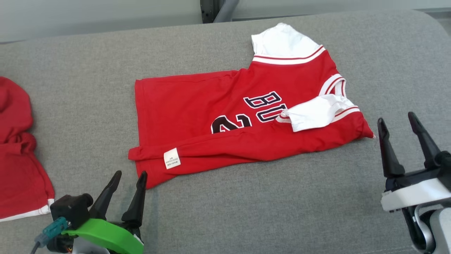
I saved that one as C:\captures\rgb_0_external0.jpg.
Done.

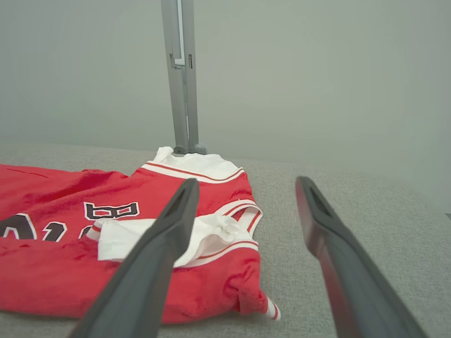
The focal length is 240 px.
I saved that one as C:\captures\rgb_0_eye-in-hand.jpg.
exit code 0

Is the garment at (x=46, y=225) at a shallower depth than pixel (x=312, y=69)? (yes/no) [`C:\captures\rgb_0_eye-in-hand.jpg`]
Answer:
Yes
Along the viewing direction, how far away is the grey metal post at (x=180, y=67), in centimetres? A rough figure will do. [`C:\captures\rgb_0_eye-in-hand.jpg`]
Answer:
67cm
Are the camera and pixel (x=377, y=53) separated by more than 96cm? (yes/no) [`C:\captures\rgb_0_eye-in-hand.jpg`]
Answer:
No
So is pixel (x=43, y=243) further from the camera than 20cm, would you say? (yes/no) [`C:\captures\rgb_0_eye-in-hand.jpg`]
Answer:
Yes
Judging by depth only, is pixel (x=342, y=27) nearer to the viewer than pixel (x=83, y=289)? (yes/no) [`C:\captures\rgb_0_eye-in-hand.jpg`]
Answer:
No
